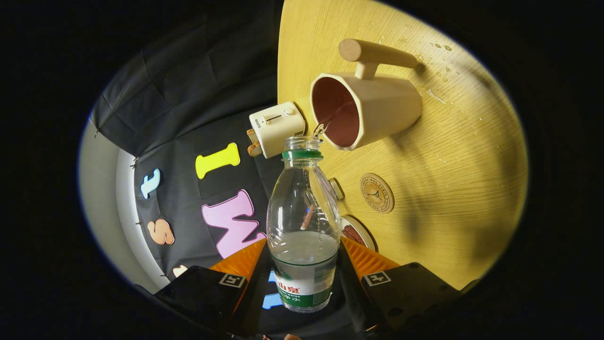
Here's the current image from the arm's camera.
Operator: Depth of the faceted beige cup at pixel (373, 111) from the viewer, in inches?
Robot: Seen from the camera, the faceted beige cup at pixel (373, 111) lies at a depth of 2.9 in.
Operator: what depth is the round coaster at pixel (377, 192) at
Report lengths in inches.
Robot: The round coaster at pixel (377, 192) lies at roughly 10.5 in from the camera.
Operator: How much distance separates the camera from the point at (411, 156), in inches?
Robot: The estimated depth of the point at (411, 156) from the camera is 6.3 in.
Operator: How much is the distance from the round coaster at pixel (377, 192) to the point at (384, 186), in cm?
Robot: Taking depth into account, the round coaster at pixel (377, 192) and the point at (384, 186) are 3.2 cm apart.
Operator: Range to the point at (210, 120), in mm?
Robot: The point at (210, 120) lies at roughly 848 mm from the camera.
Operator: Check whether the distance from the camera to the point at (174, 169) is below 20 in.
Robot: No
